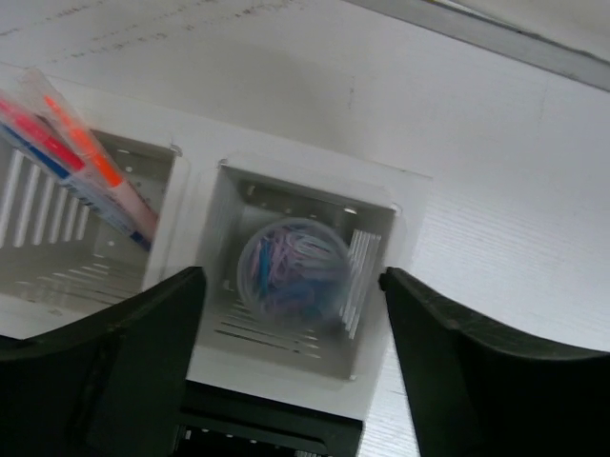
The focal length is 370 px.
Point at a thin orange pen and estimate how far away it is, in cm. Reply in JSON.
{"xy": [79, 135], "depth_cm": 14.4}
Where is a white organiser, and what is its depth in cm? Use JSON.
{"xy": [69, 267], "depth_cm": 21.1}
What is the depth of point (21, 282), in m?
0.166
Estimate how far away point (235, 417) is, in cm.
15.5
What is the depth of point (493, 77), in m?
0.283
